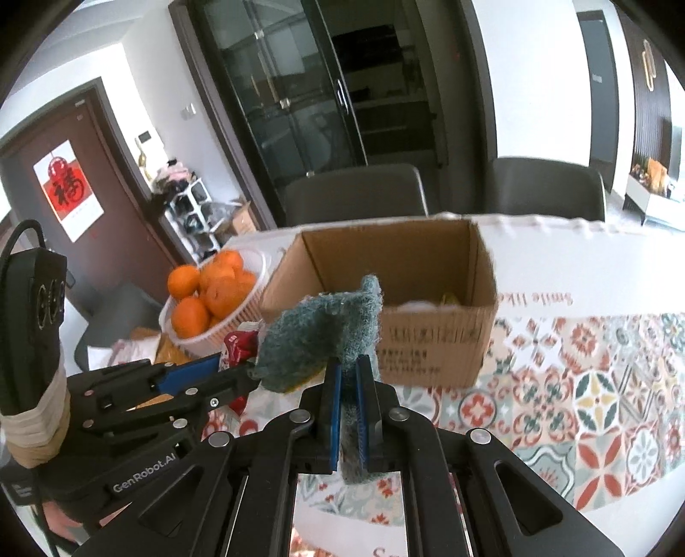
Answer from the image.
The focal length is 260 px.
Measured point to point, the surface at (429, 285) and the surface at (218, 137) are 164.9 cm apart.
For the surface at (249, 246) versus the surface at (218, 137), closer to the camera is the surface at (249, 246).
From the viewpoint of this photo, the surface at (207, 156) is 143.3 cm away.
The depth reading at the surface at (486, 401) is 27.3 cm.
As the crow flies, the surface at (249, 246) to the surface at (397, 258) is 50.7 cm.
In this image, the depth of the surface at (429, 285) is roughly 37.0 cm.
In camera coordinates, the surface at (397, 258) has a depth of 34.8 cm.
